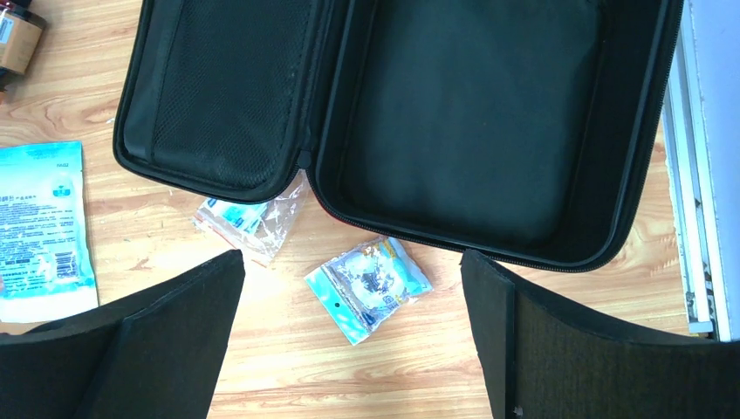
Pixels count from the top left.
**Question:** State the position of the packet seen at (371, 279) relative to the fingertips of the gripper as x, y, z values in cm, with the camera axes being x right, y down, z forward.
**Answer:** 1.0, 4.6, 19.0

**Question:** Determine where the kit lies with respect to the gripper's fingertips, reporting x, y, z in cm with camera axes x right, y down, z forward.
**Answer:** 9.2, -10.5, 19.2

